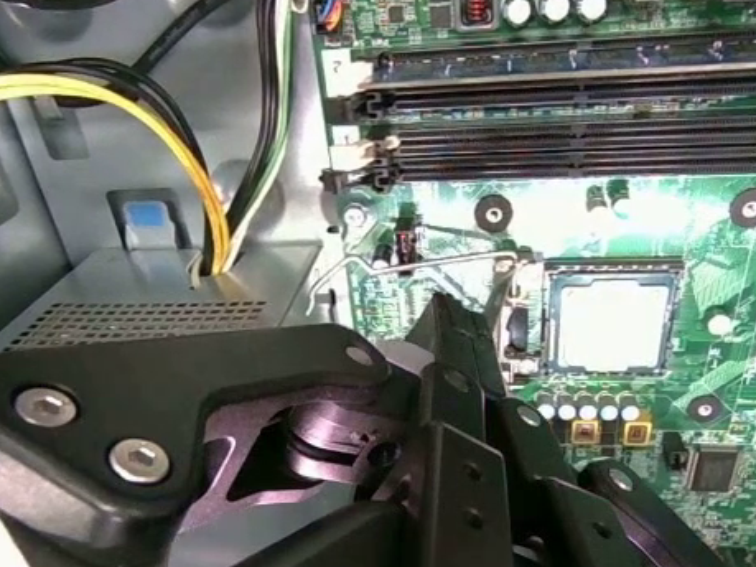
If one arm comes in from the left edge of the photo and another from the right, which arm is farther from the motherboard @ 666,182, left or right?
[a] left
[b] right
[a]
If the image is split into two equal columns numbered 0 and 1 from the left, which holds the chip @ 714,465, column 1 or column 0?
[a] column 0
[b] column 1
[b]
